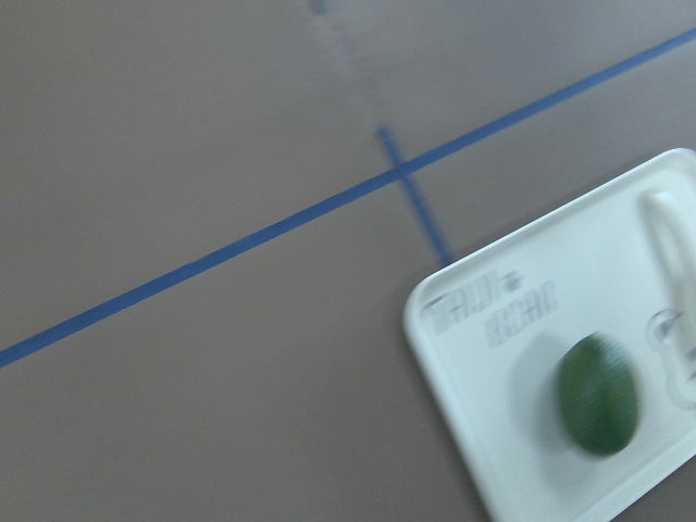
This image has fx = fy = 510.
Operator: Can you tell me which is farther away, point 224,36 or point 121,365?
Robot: point 224,36
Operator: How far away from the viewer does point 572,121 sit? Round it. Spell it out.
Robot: forty-five centimetres
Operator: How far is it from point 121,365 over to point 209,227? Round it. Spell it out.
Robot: eleven centimetres
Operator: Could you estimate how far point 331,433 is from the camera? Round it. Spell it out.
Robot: thirty-five centimetres
